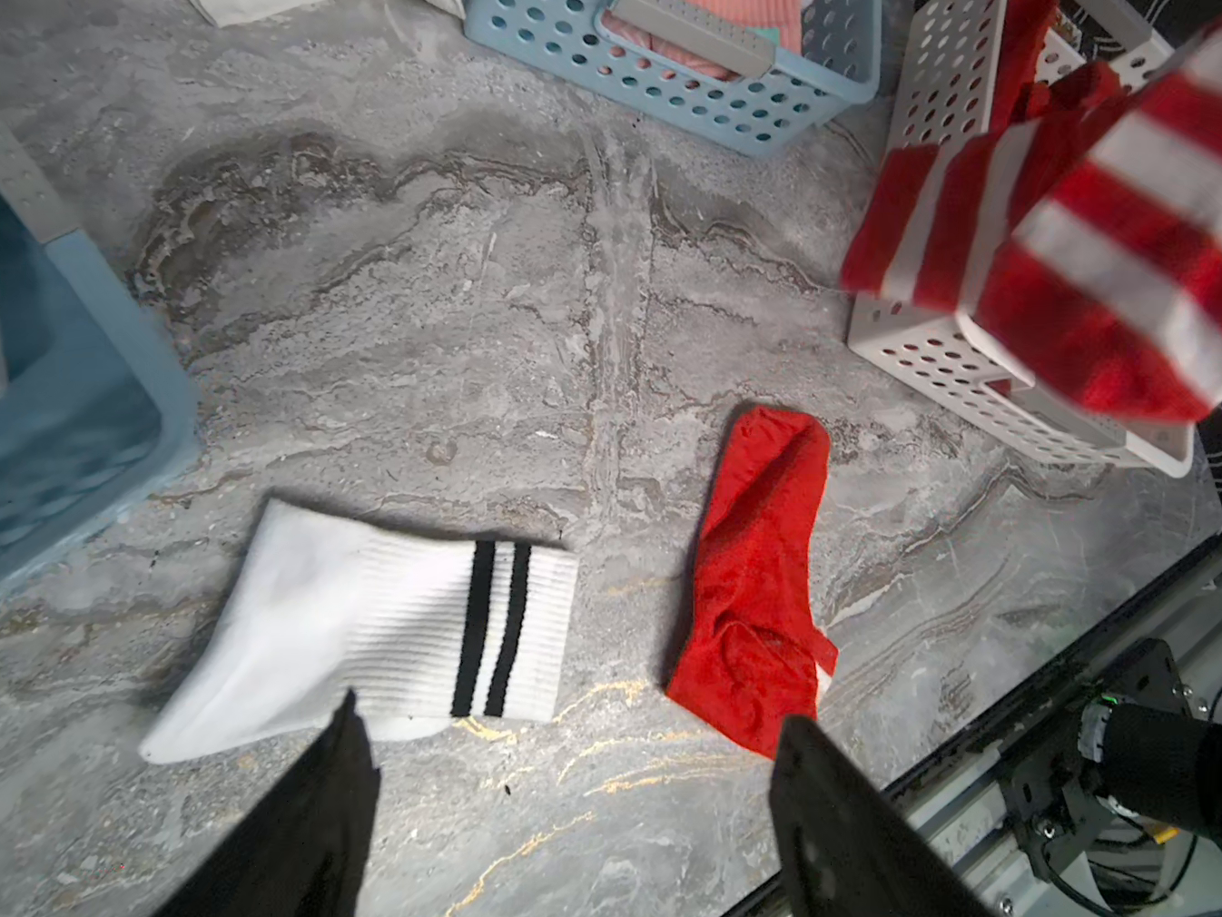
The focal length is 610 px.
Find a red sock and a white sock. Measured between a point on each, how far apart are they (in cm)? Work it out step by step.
Red sock: at (755, 655), depth ≈ 30.6 cm
White sock: at (399, 616), depth ≈ 25.9 cm
Difference across the image ≈ 16.9 cm
Depth difference = 30.6 − 25.9 = 4.7 cm
Distance = √(difference across the image² + depth difference²) = √(16.9² + 4.7²) = 17.5 cm
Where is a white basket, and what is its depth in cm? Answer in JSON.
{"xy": [937, 352], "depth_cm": 34.8}
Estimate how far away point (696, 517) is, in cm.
33.2
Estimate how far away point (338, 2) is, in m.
0.296
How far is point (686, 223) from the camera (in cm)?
35.6
